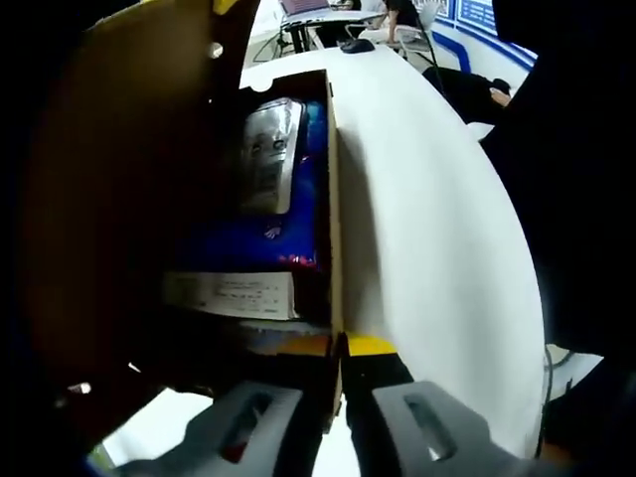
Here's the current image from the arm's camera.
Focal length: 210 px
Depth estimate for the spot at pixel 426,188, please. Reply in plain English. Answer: Depth: 20.3 centimetres.
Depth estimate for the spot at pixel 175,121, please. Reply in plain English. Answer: Depth: 14.5 centimetres.
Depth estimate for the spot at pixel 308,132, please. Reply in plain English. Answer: Depth: 18.3 centimetres.
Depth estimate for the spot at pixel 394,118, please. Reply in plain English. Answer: Depth: 25.3 centimetres.
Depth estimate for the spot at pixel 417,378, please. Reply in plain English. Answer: Depth: 13.6 centimetres.
